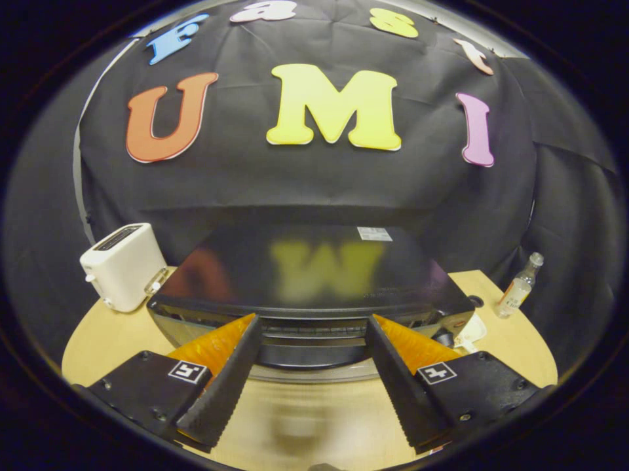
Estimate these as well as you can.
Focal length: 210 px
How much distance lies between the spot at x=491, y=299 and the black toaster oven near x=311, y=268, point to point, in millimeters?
Estimated: 509 mm.
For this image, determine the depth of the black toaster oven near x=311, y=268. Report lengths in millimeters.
About 219 mm from the camera.
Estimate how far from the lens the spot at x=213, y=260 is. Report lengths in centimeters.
It's roughly 22.3 cm from the lens.
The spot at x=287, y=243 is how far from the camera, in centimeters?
Approximately 27.4 cm.
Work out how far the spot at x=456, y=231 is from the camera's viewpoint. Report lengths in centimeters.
The spot at x=456, y=231 sits about 58.5 cm away.
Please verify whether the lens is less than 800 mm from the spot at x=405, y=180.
yes
